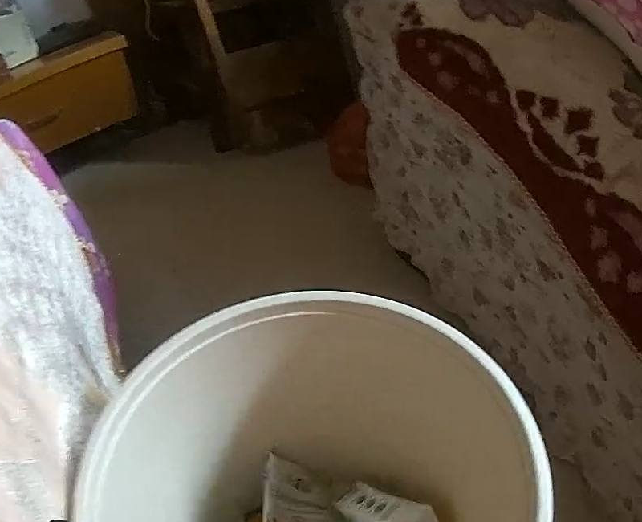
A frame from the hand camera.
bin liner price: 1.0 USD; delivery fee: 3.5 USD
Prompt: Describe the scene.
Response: A round white bin with a few pale items inside is at the front of a dim room. Patterned fabrics hang on both sides, with a bare floor between them. A wooden drawer unit stands at the back left.

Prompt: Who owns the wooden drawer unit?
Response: Can't tell from the photo.

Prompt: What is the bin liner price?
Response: The bin liner price is 1.0 USD.

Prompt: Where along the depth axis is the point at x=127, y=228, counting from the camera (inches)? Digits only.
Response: 44.3

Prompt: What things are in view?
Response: White bin, patterned fabrics, wooden drawer, floor, white packets

